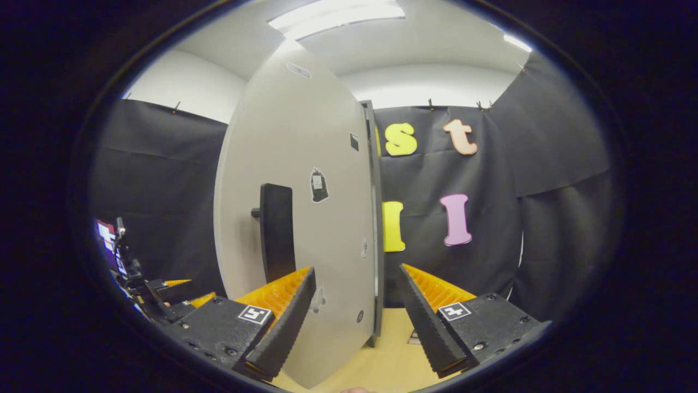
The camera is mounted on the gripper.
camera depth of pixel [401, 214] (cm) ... 89
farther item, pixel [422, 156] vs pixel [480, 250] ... pixel [422, 156]
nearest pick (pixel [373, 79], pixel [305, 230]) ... pixel [305, 230]
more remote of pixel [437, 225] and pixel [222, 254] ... pixel [437, 225]
